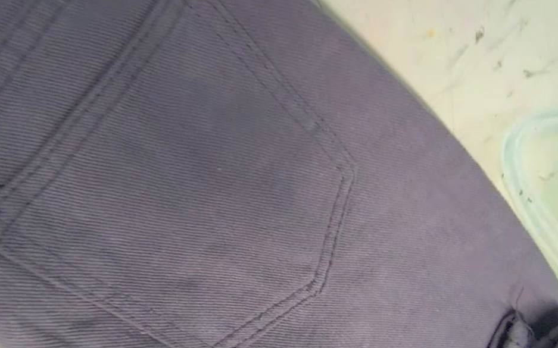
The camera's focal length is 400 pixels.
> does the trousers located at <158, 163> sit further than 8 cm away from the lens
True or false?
True
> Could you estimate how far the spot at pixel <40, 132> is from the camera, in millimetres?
It's about 150 mm away.
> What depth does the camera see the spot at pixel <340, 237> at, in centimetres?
Close to 20.5 cm.
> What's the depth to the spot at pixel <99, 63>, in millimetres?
Depth: 163 mm.
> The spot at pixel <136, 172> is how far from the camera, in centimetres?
I'd estimate 16.4 cm.
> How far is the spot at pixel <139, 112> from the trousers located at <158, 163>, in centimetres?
Around 2.0 cm.
